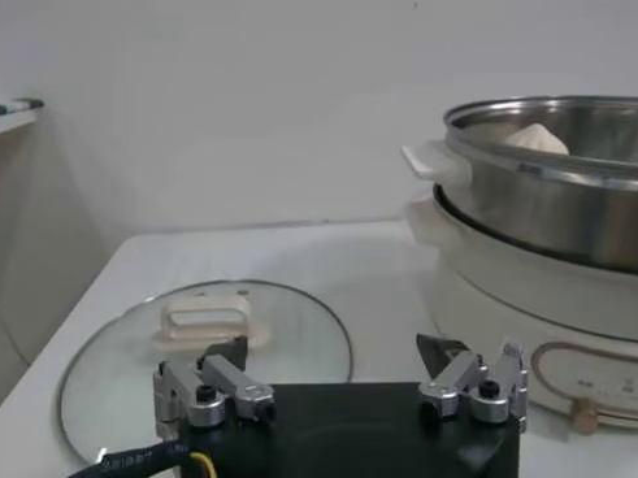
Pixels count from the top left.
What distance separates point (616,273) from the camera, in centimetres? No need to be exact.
The camera is 28 centimetres from point (616,273).
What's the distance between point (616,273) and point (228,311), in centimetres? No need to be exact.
Estimated: 31 centimetres.
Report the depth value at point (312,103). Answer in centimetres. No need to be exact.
Its depth is about 64 centimetres.
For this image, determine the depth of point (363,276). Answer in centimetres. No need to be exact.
The camera is 57 centimetres from point (363,276).
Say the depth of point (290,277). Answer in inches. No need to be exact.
I'd say 23 inches.
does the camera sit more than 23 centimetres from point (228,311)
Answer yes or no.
Yes.
